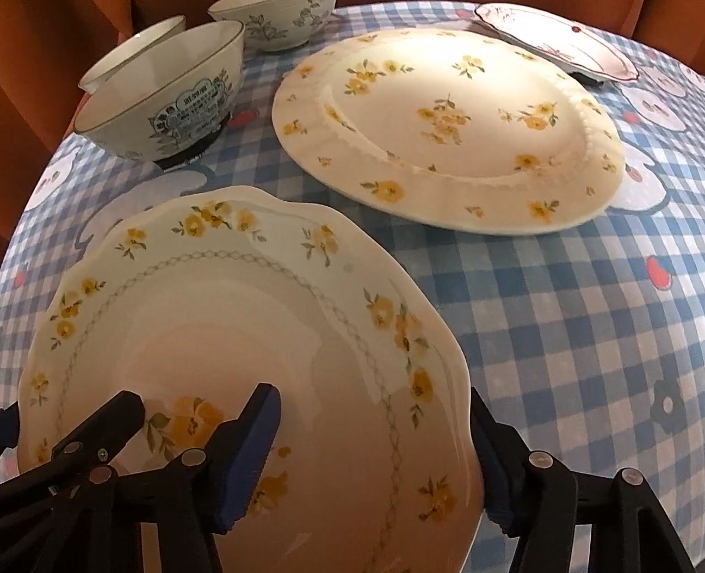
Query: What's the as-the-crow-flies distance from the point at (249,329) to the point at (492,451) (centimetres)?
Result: roughly 9.9 cm
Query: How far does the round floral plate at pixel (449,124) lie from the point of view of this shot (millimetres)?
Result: roughly 181 mm
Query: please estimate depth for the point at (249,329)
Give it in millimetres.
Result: roughly 129 mm
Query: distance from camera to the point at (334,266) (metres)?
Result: roughly 0.118 m
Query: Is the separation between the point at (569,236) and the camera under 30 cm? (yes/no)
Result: yes
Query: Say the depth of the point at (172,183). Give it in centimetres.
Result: roughly 19.6 cm
